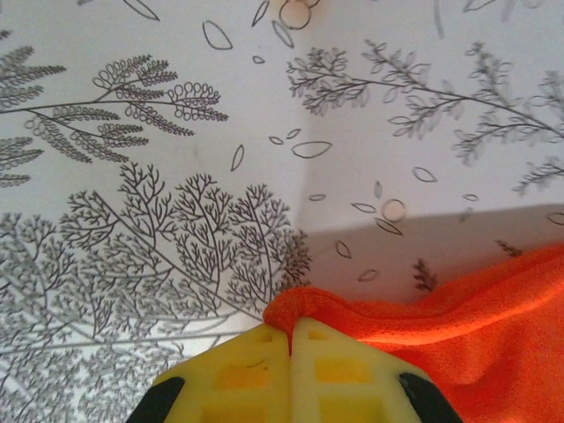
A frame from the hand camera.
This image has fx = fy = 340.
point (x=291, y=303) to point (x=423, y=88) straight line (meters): 0.07
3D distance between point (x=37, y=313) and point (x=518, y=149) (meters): 0.15
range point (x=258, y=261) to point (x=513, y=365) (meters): 0.09
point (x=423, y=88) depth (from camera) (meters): 0.10
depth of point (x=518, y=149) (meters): 0.11
